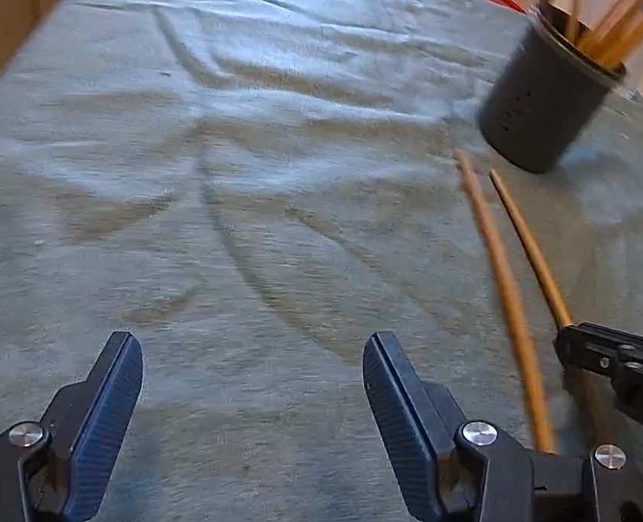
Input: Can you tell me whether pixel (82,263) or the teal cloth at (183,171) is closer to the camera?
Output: pixel (82,263)
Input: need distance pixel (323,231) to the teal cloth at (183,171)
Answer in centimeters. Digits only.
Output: 7.8
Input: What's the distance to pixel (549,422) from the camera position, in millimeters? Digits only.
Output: 205
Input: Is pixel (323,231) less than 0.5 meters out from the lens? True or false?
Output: True.
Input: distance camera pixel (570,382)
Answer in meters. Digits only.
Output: 0.221
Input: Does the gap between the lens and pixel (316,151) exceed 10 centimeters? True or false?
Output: True.
